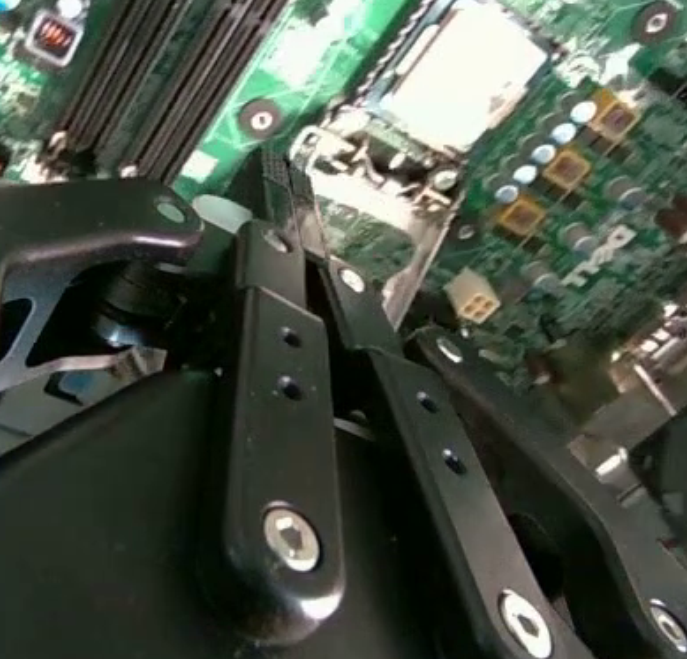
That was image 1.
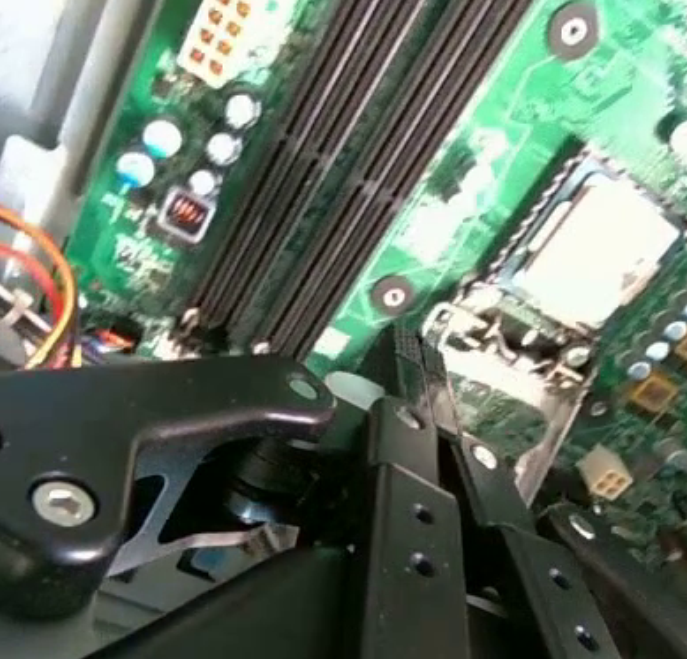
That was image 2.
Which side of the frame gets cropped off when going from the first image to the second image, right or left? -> right
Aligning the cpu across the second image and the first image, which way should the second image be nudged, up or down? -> up
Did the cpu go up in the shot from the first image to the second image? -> no
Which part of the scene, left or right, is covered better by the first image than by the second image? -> right
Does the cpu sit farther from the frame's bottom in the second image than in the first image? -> no
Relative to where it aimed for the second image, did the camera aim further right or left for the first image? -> right
